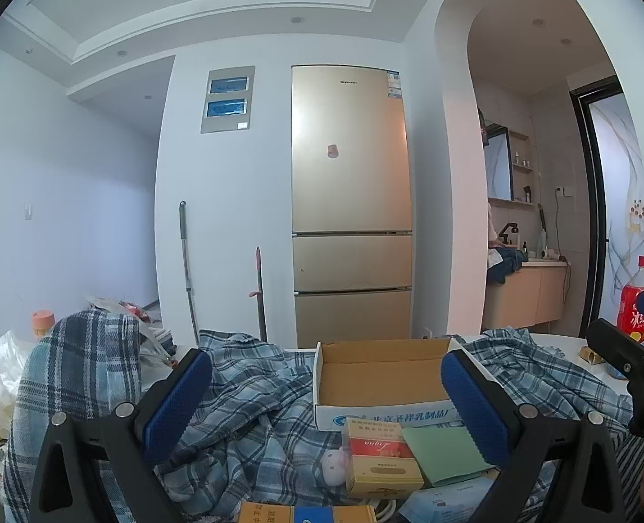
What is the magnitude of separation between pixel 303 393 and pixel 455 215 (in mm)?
1223

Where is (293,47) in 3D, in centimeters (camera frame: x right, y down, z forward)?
(-21.1, -153.2, 153.4)

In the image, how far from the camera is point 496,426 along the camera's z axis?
5.8cm

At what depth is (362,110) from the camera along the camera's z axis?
1.117 metres

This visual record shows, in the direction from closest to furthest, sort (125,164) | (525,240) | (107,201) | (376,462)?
1. (376,462)
2. (525,240)
3. (107,201)
4. (125,164)

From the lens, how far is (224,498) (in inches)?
6.06

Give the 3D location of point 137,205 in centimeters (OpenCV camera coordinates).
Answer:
(-240.1, -74.9, 297.6)

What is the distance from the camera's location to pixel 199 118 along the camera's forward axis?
5.038ft

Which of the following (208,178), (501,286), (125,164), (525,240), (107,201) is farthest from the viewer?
(125,164)

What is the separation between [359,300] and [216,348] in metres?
0.817

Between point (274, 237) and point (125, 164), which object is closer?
point (274, 237)

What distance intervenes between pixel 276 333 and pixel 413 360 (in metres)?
1.365

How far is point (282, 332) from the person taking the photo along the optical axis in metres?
1.709

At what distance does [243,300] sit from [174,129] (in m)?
1.257

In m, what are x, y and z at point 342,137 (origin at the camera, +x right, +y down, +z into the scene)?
(0.085, -0.540, 1.123)

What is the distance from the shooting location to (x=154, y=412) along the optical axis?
62 millimetres

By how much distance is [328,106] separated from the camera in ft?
3.622

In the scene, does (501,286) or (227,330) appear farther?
(227,330)

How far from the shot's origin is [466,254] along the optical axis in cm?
129.4

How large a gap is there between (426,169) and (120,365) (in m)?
1.693

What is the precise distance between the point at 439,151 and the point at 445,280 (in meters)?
0.716

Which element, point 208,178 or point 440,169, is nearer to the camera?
point 440,169

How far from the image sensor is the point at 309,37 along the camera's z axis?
1532 millimetres
